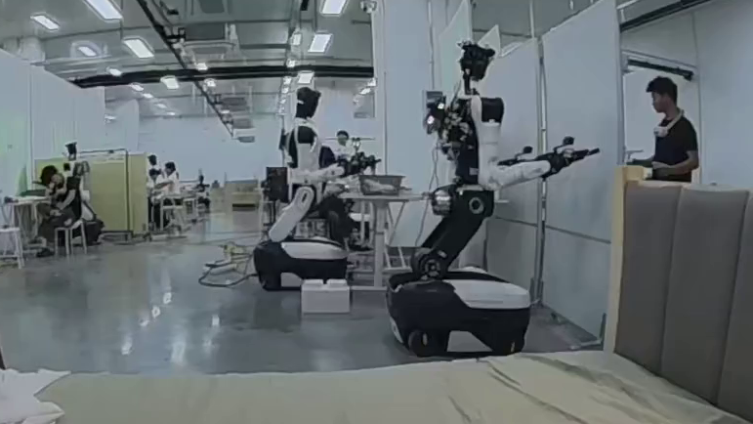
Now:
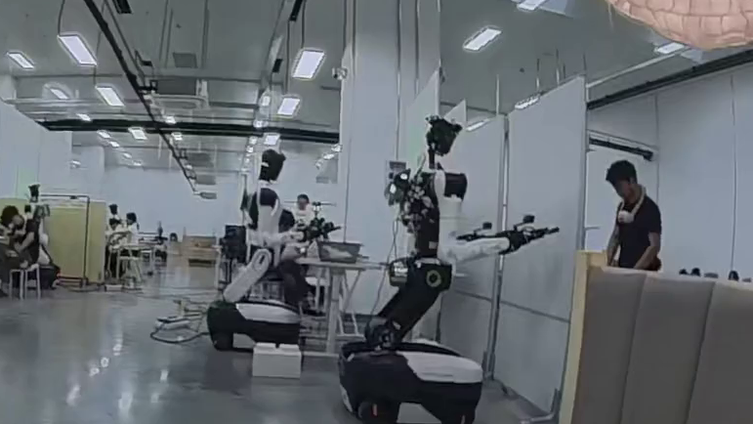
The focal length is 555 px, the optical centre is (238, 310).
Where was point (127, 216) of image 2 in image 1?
[166, 166]
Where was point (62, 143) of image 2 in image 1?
[95, 99]
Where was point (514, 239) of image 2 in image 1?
[554, 162]
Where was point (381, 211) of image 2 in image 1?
[420, 141]
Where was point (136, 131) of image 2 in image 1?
[168, 81]
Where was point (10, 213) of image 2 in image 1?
[49, 173]
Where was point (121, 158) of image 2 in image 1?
[156, 109]
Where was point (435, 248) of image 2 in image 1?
[475, 174]
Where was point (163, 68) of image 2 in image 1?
[190, 16]
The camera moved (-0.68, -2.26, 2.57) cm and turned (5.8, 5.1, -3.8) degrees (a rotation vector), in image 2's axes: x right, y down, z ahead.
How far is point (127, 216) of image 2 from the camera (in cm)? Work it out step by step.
In image 1: (166, 166)
Lens distortion: small
With the camera's turn undone = (166, 166) rotated by (-5.8, -5.1, 3.8) degrees = (125, 217)
Shift in x = 125 − 127 = -2 px, too small to triangulate
Depth by eye ≈ 733.7 cm
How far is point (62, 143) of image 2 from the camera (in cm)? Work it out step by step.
In image 1: (95, 99)
Lens distortion: too large to triangulate
Depth by eye ≈ 744.8 cm
